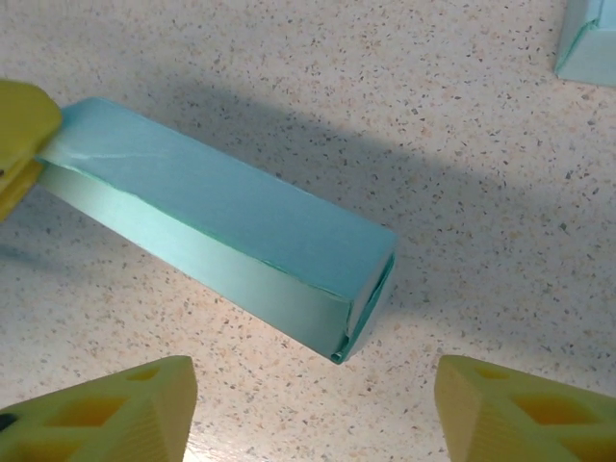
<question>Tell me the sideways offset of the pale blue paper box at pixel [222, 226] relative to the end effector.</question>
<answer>I'd say 31 mm left.</answer>
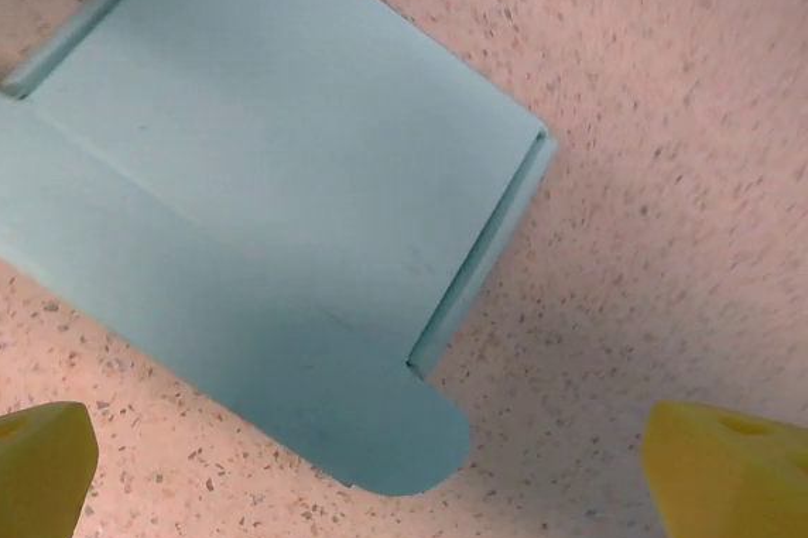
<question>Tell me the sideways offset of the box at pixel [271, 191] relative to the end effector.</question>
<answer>I'd say 29 mm left.</answer>
